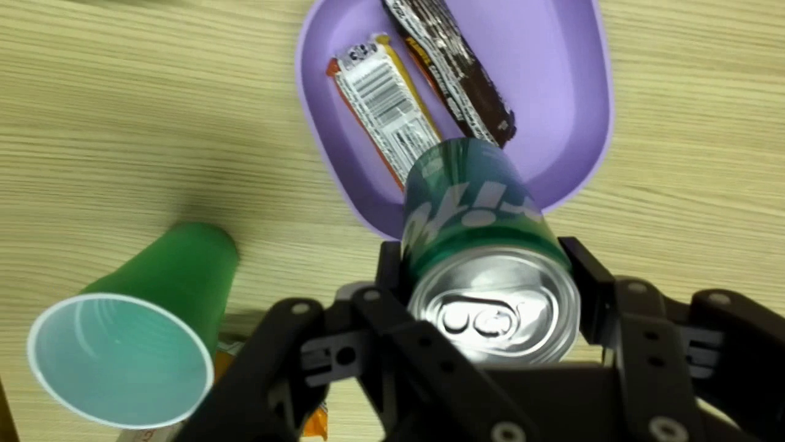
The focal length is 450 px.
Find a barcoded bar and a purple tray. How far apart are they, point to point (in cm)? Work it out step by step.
Barcoded bar: pixel (389, 104), depth ≈ 27.5 cm
Purple tray: pixel (555, 80), depth ≈ 30.3 cm
Gap across the image ≈ 11.4 cm
Depth gap = 30.3 - 27.5 = 2.8 cm
Distance = √(gap across the image² + depth gap²) = √(11.4² + 2.8²) = 11.7 cm
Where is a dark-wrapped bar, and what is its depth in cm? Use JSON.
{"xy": [455, 70], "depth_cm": 26.6}
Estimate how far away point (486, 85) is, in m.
0.274
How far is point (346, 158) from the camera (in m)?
0.309
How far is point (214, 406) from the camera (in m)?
0.083
